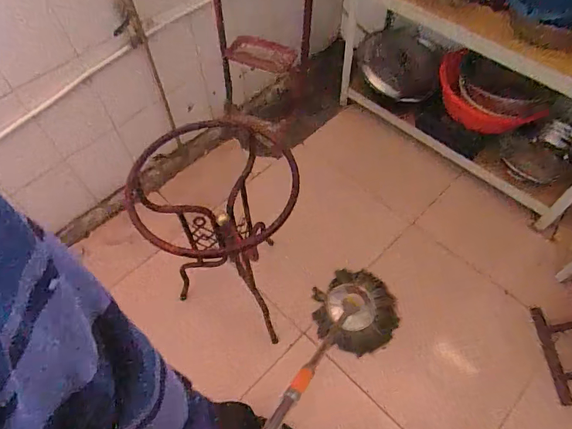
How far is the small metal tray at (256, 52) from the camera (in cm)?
93.8
